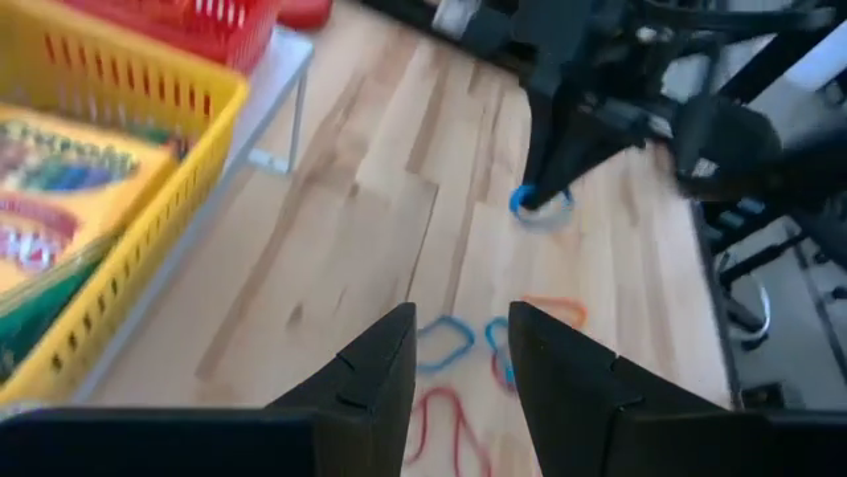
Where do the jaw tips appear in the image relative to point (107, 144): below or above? Below
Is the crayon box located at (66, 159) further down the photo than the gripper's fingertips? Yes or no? No
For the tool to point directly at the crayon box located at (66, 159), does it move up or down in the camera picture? Up
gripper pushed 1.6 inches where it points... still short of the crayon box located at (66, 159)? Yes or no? Yes
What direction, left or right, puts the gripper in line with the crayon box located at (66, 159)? Left
